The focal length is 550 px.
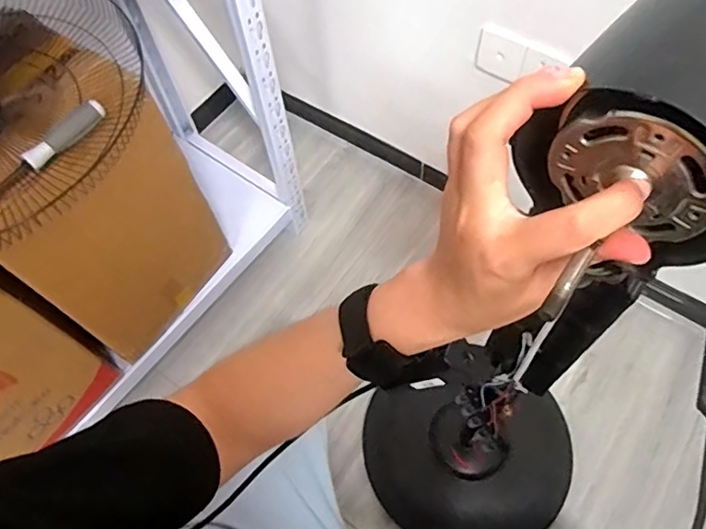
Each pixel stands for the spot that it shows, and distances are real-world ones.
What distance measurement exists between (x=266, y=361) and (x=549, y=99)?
246 mm

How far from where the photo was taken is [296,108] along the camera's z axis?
1.403m

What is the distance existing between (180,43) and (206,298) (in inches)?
26.95

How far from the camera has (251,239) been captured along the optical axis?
1.271 metres

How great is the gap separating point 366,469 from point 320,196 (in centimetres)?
70.2

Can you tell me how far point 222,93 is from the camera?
1.597 m

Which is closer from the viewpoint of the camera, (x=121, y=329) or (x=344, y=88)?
(x=121, y=329)

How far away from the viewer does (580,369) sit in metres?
1.287

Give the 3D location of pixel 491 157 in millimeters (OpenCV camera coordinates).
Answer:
(63, -49, 252)

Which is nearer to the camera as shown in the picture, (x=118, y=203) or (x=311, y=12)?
(x=118, y=203)

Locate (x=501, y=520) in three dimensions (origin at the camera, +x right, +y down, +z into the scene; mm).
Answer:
(292, 504, 1102)

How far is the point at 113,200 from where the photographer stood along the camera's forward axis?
84.5 cm

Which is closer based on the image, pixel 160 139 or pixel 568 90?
pixel 568 90

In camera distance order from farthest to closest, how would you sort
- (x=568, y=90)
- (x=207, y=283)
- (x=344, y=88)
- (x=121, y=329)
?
1. (x=344, y=88)
2. (x=207, y=283)
3. (x=121, y=329)
4. (x=568, y=90)

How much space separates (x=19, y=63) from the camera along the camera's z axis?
0.807 m

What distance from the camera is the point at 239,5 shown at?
84.1 cm

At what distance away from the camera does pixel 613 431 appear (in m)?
1.203

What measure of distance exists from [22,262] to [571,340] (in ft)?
2.392

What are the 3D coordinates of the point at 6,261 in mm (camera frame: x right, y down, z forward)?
(-478, -4, 756)

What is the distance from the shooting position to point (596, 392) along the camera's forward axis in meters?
1.263

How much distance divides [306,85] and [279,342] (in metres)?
1.090

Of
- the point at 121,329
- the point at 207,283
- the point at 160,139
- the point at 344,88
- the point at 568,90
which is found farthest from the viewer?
the point at 344,88

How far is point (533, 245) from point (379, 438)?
3.230 ft
